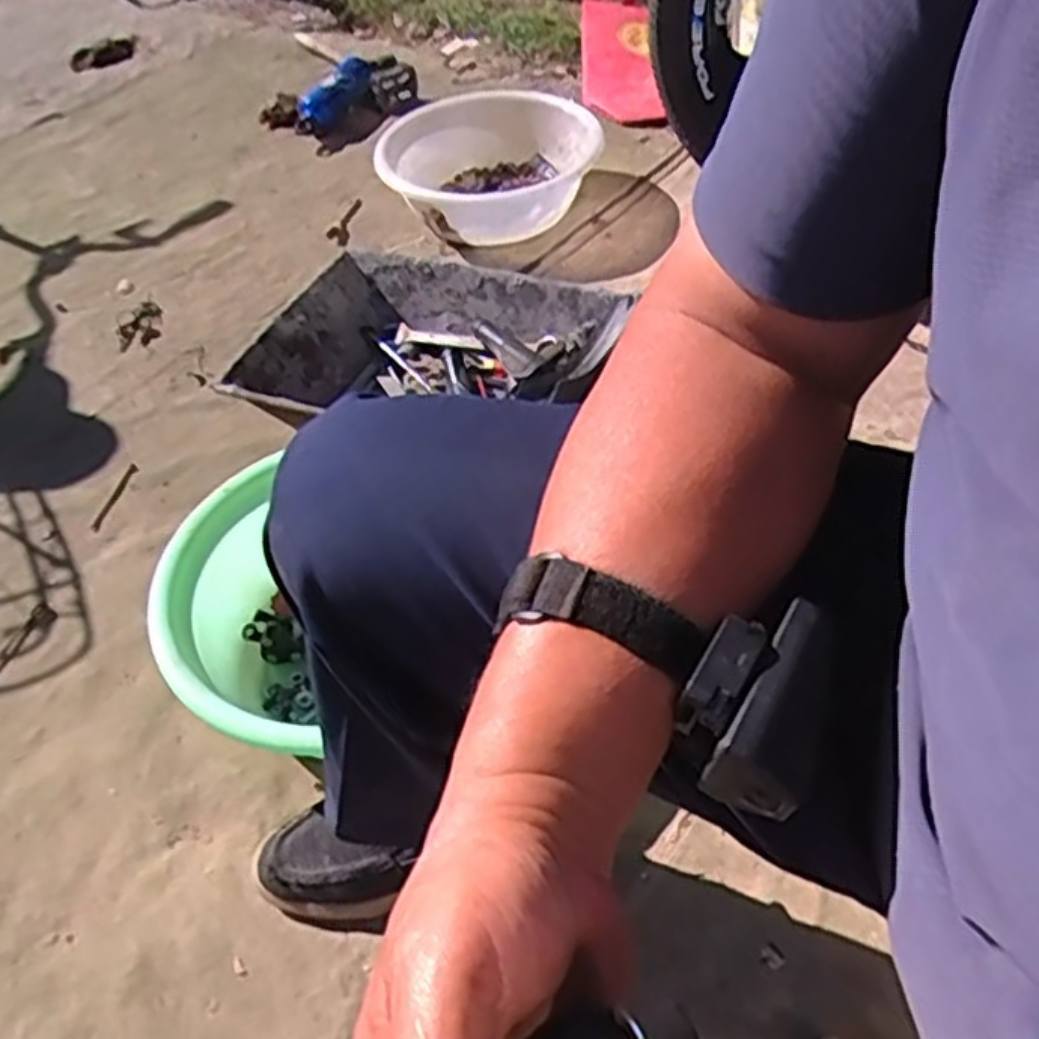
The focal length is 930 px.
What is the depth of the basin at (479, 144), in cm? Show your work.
Opposite edges: (372, 154), (601, 154)
Actual size ~ 35.8 cm
Size in pixels = 601 - 372 = 229 px
Depth = focal length * actual size / size in pixels = 930 * 35.8 / 229 = 145.4 cm
